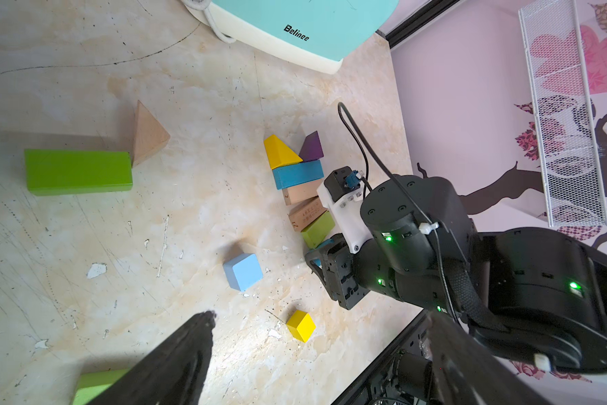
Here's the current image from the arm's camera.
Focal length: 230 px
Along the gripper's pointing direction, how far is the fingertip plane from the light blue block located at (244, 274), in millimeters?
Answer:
132 mm
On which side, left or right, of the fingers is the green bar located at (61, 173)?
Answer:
left
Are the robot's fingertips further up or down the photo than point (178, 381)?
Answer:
up
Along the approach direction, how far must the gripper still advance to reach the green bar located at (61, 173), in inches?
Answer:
4.0 in
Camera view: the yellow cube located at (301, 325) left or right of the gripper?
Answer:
left
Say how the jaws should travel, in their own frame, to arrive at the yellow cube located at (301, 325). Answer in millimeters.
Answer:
20 mm to the left, 195 mm down, 139 mm forward
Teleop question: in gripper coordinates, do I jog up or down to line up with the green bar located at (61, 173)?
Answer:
up
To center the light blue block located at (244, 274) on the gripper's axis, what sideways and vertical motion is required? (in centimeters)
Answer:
8.1 cm to the left, 10.2 cm down
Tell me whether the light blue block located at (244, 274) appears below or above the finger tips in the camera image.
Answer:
above
